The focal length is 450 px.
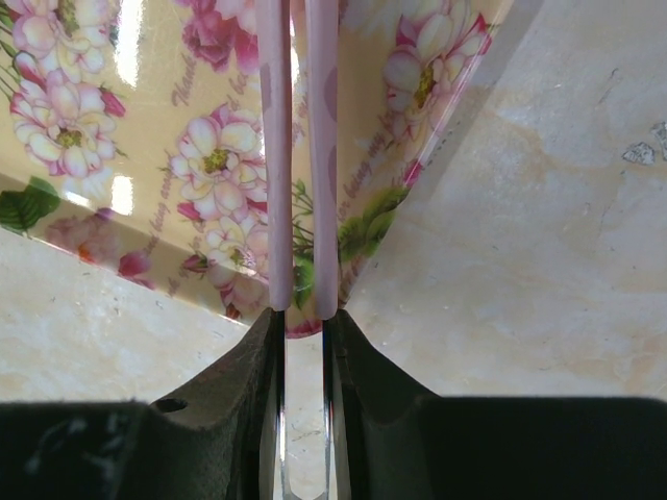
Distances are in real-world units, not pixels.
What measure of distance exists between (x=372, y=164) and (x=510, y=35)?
0.153ft

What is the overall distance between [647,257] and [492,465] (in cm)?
13.4

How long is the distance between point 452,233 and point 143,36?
10.6 cm

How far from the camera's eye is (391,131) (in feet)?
0.410

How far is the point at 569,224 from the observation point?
135 millimetres

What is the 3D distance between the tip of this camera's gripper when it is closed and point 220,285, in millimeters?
35

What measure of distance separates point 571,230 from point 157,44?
130 millimetres

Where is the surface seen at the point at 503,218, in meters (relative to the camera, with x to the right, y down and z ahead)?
(0.051, -0.010, 0.137)

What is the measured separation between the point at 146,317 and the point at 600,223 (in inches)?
6.73

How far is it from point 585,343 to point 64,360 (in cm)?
22.9

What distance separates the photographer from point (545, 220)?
135mm

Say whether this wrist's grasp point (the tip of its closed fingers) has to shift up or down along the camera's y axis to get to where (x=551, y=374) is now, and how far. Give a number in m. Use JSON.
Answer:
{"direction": "down", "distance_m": 0.024}

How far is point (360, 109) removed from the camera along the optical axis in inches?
4.84

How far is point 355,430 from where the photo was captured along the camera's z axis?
6.6 centimetres

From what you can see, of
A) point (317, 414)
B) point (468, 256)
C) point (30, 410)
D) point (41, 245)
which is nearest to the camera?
point (30, 410)

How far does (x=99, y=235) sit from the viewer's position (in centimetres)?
15.6

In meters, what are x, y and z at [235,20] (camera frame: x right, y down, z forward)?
(-0.025, -0.059, 0.115)

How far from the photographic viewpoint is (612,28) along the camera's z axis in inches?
4.20

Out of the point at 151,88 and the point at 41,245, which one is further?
the point at 41,245

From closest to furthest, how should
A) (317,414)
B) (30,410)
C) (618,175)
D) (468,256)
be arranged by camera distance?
(30,410) < (618,175) < (468,256) < (317,414)

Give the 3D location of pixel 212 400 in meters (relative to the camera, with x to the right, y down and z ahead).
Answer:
(-0.020, 0.025, 0.074)

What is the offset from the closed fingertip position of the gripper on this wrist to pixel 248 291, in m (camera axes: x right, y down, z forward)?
(-0.022, -0.007, 0.012)

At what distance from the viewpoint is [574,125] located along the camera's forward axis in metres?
0.120

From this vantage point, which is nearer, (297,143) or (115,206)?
(297,143)

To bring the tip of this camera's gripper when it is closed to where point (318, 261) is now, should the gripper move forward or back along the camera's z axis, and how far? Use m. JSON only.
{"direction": "back", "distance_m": 0.022}

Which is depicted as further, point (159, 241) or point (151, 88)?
point (159, 241)

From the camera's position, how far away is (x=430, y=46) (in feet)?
0.368
